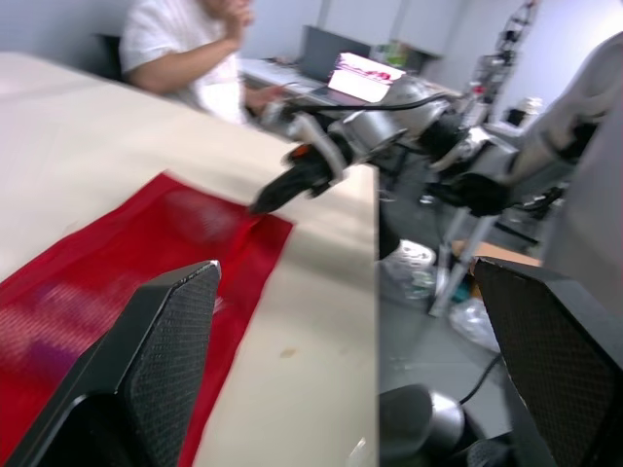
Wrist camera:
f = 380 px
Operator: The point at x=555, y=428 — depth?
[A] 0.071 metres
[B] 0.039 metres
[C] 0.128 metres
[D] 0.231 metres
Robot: [A]
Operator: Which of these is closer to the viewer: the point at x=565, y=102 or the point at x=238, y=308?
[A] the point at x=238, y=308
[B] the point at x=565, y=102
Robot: [A]
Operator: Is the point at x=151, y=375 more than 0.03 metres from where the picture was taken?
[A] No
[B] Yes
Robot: [B]
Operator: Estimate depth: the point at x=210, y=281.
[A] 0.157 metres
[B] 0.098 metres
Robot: [B]
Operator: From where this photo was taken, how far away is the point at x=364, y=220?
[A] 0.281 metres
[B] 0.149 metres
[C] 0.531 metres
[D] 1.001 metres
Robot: [C]
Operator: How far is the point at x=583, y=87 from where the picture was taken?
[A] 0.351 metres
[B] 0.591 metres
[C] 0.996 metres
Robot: [A]
